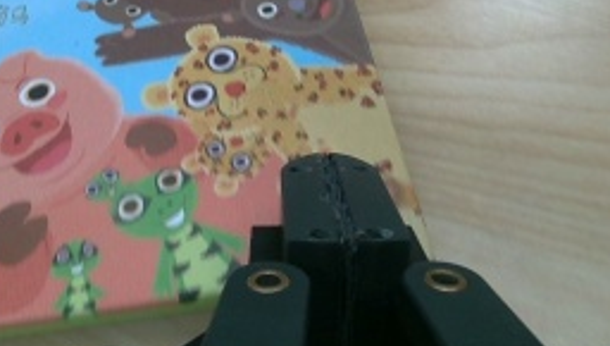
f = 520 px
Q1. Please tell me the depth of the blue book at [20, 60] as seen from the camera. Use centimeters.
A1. 14.3 centimeters

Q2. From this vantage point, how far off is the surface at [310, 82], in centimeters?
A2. 13.8 centimeters

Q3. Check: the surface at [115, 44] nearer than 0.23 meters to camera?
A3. yes

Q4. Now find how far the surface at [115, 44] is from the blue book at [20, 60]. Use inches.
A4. 1.1 inches

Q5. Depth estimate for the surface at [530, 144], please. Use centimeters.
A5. 15.0 centimeters

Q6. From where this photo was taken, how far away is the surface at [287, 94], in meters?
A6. 0.135 meters

